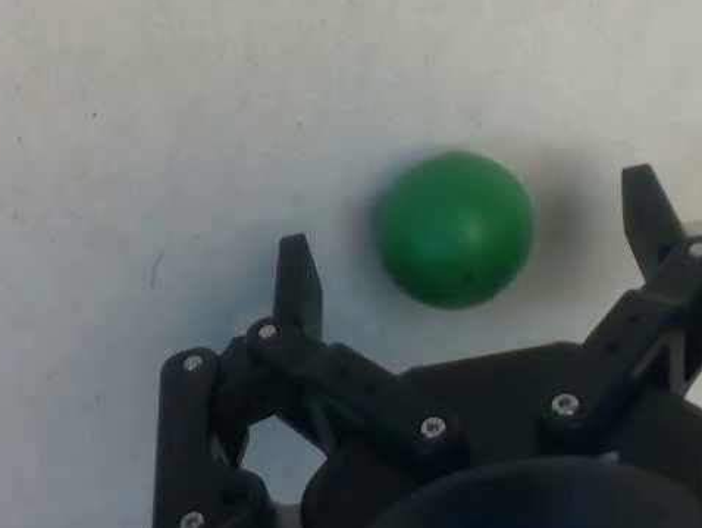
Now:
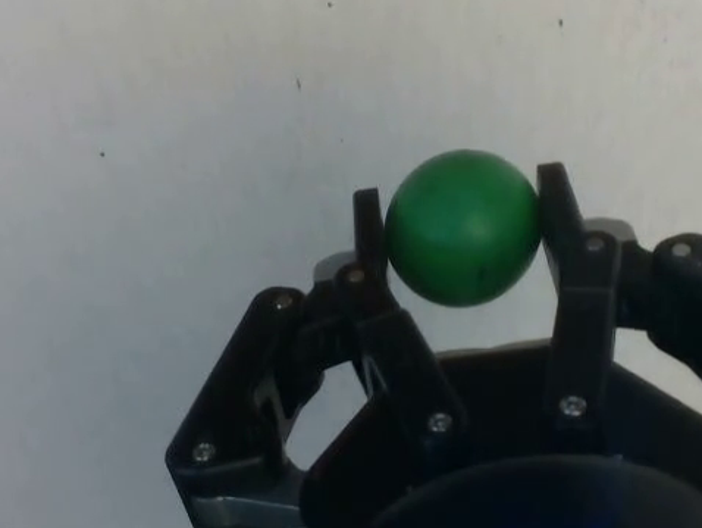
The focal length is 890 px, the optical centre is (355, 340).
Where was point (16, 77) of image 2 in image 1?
out of view
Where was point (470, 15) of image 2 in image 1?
out of view
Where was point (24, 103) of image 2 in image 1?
out of view
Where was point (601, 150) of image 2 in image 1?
[556, 78]
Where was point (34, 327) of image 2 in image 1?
out of view
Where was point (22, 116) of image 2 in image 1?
out of view
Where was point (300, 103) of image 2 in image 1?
out of view
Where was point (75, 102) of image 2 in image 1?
out of view
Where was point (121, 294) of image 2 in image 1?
out of view
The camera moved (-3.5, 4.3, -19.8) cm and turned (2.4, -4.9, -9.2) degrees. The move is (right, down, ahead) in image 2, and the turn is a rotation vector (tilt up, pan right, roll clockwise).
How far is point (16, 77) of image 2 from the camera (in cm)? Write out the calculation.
In image 1: out of view, so can't triangulate
Estimated depth ≈ 45.5 cm
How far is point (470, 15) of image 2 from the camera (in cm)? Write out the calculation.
In image 1: out of view, so can't triangulate
Estimated depth ≈ 41.3 cm
